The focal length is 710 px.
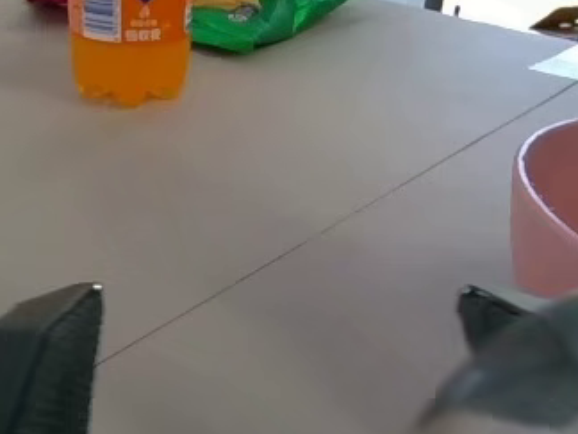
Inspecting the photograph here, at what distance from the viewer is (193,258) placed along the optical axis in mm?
236

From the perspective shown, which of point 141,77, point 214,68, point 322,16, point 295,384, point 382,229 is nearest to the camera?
point 295,384

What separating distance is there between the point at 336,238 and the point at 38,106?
180 mm

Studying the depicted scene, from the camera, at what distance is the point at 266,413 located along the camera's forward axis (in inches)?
6.76

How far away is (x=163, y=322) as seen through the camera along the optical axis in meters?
0.20

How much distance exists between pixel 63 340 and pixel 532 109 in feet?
1.32

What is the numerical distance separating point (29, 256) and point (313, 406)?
4.31 inches

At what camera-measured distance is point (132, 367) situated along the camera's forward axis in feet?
0.59

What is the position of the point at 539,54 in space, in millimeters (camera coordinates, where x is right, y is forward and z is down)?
(184, 550, -120)

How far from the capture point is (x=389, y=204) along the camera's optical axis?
0.29 m

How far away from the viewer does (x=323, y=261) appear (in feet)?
0.80

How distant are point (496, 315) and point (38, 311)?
6.0 centimetres

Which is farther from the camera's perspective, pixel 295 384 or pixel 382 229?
pixel 382 229

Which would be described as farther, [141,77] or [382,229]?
[141,77]

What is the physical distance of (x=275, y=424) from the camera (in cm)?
16.9

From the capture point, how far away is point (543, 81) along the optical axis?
19.33 inches

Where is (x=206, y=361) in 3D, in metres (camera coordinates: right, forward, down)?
(-0.022, 0.187, 0.039)
